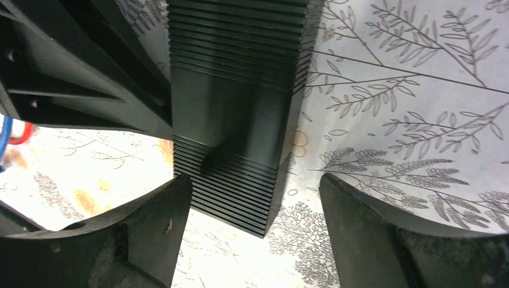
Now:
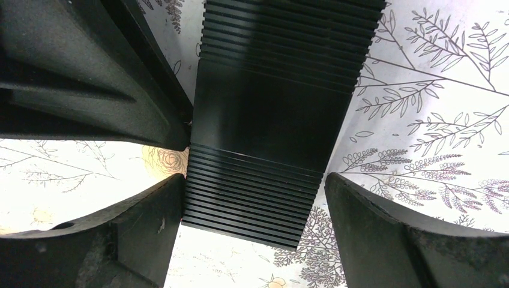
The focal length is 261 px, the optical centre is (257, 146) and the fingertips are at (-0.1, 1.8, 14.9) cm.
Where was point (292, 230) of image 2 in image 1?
[259, 219]
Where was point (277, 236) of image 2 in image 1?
[248, 223]
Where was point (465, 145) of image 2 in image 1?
[456, 150]
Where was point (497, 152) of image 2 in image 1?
[499, 160]
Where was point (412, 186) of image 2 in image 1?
[398, 191]
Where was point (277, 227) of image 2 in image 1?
[246, 214]
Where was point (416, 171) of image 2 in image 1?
[400, 175]
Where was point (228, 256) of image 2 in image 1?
[231, 238]
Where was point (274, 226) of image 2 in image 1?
[243, 213]
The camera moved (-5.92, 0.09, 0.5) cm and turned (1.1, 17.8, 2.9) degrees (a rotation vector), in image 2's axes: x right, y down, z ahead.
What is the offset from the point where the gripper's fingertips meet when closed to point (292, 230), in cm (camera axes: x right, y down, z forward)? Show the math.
Match in image 1: (259, 219)
Lens distortion: small
With the camera's turn undone = (259, 219) rotated by (-1.1, -17.8, -2.9) degrees = (179, 230)
Shift in x = 179 - 292 = -113 px
Pixels from centre = 179 - 257 = -78 px
Depth = (focal length * move right - pixels from centre * move ahead) / shift = (261 * (-5.92) - (-78) * 0.5) / (-113) = (-1545.12 - (-39)) / (-113) = -1506.12 / (-113) = 13.3 cm
Right of the camera = (x - centre x) * depth / focal length = (292 - 257) * 13.3 / 261 = 1.8 cm
Down from the camera = (y - centre y) * depth / focal length = (230 - 146) * 13.3 / 261 = 4.3 cm
From the fingertips = (right, down, depth) - fingertips = (1.8, 4.3, 13.3) - (-0.1, 1.8, 14.9) = (1.9, 2.5, -1.6) cm
Would closing now pinch that exact spot? maybe
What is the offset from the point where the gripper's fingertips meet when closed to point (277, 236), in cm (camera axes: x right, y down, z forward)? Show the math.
Match in image 1: (248, 223)
Lens distortion: small
With the camera's turn undone = (248, 223) rotated by (-1.1, -17.8, -2.9) degrees = (167, 236)
Shift in x = 167 - 277 = -110 px
Pixels from centre = 167 - 257 = -90 px
Depth = (focal length * move right - pixels from centre * move ahead) / shift = (261 * (-5.92) - (-90) * 0.5) / (-110) = (-1545.12 - (-45)) / (-110) = -1500.12 / (-110) = 13.6 cm
Right of the camera = (x - centre x) * depth / focal length = (277 - 257) * 13.6 / 261 = 1.0 cm
Down from the camera = (y - centre y) * depth / focal length = (236 - 146) * 13.6 / 261 = 4.7 cm
From the fingertips = (right, down, depth) - fingertips = (1.0, 4.7, 13.6) - (-0.1, 1.8, 14.9) = (1.1, 2.9, -1.3) cm
Would closing now pinch that exact spot? maybe
